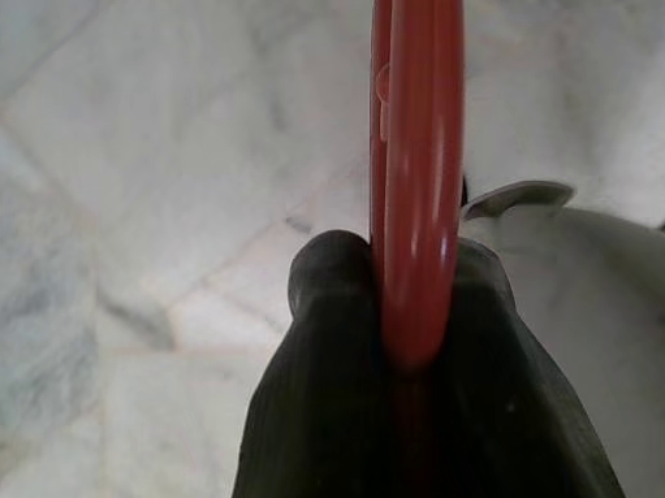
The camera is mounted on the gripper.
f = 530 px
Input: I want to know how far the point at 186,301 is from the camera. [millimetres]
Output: 682 millimetres
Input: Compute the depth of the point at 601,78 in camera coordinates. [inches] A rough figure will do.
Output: 22 inches
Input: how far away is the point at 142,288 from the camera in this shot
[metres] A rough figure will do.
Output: 0.68 metres
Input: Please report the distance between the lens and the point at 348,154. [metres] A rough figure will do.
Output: 0.62 metres
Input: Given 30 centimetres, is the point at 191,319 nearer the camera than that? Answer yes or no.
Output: no
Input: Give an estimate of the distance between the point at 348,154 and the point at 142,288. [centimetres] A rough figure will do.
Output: 31 centimetres
